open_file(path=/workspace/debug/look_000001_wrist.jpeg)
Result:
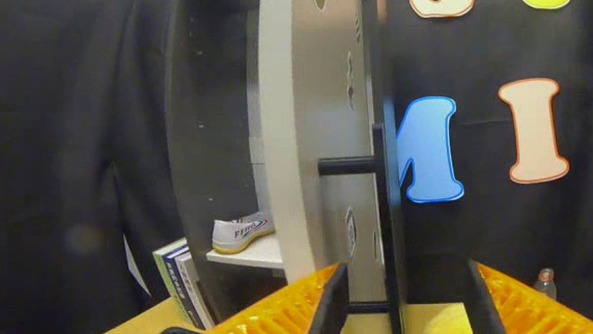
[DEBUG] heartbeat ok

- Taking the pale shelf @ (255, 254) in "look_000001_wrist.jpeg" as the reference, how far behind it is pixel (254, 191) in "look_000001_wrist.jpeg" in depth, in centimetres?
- 20cm
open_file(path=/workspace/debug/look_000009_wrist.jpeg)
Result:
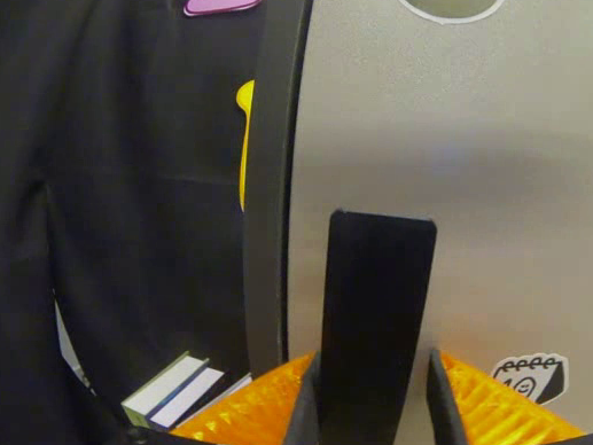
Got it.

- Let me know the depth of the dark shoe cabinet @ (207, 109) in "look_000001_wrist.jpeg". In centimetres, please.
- 60cm
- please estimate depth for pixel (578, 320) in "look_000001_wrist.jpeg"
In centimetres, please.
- 7cm
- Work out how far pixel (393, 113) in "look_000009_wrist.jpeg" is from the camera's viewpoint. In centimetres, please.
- 12cm
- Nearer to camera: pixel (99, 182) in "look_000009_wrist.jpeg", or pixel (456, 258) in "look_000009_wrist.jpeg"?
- pixel (456, 258) in "look_000009_wrist.jpeg"
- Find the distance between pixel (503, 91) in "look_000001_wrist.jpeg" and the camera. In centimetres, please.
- 77cm
